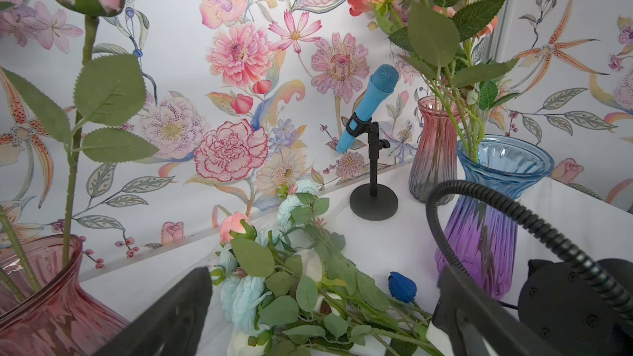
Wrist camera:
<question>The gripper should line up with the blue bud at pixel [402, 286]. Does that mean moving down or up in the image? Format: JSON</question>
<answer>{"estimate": "down"}</answer>
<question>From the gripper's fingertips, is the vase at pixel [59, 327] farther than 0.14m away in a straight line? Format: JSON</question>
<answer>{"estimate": true}</answer>
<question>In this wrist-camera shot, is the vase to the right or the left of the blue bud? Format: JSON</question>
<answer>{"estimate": "left"}</answer>
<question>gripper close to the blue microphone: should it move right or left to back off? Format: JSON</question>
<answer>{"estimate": "left"}</answer>
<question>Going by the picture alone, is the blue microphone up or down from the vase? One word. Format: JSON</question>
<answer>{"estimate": "up"}</answer>
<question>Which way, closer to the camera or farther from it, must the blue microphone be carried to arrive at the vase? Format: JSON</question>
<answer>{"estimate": "closer"}</answer>
